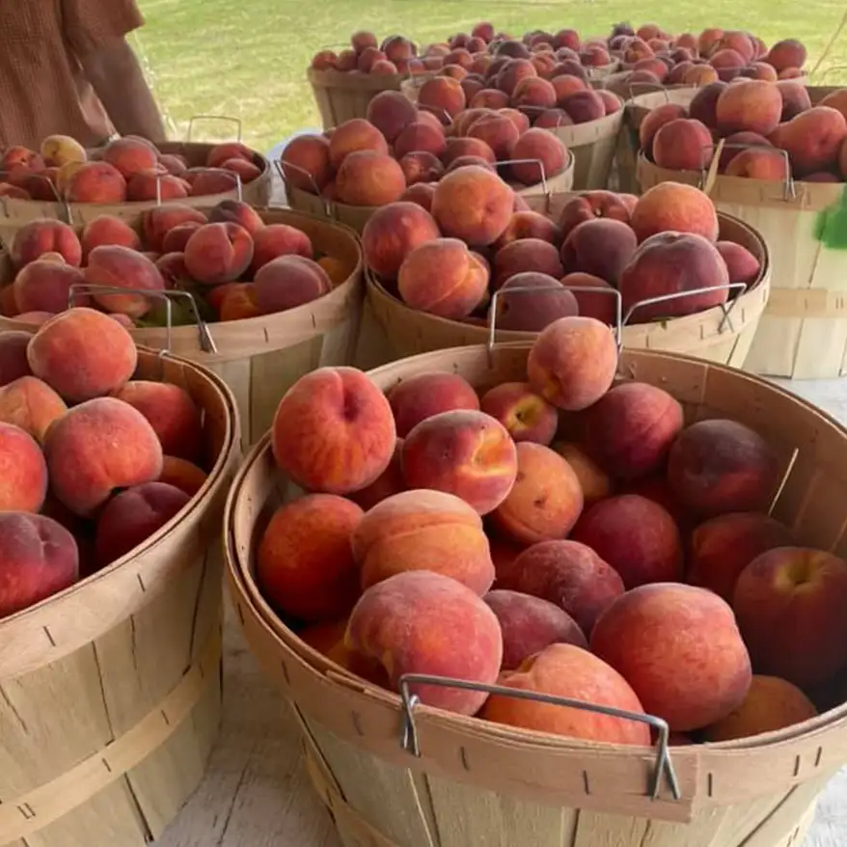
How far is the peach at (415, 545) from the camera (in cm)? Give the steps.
Endpoints: (352, 542), (489, 542)
True span ≈ 9.9 cm
Span in pixels = 489 - 352 = 137 px
Focal length ≈ 880 px
Depth = focal length × true span / span in pixels = 880 × 9.9 / 137 = 63.6 cm
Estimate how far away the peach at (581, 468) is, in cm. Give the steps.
Endpoints: (565, 442), (598, 500)
True span ≈ 6.7 cm
Span in pixels = √((598 - 565)² + (500 - 442)²) = 67 px
Depth = focal length × true span / span in pixels = 880 × 6.7 / 67 = 88.0 cm
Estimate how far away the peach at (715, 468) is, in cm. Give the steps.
Endpoints: (666, 468), (778, 468)
True span ≈ 10.2 cm
Span in pixels = 778 - 666 = 112 px
Depth = focal length × true span / span in pixels = 880 × 10.2 / 112 = 80.1 cm
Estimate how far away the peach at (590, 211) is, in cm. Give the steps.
Endpoints: (558, 218), (636, 200)
True span ≈ 11.4 cm
Span in pixels = √((636 - 558)² + (218 - 200)²) = 80 px
Depth = focal length × true span / span in pixels = 880 × 11.4 / 80 = 125.4 cm
